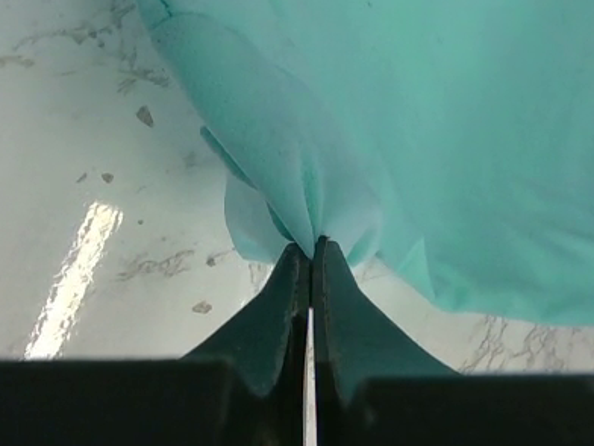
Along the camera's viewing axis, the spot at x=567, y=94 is 0.46 m out.
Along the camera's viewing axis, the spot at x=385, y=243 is 0.37 m out.
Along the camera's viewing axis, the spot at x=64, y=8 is 0.25 m out.
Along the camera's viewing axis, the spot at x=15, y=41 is 0.25 m out.
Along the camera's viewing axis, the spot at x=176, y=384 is 0.03 m out.
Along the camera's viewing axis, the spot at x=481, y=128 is 0.41 m out.
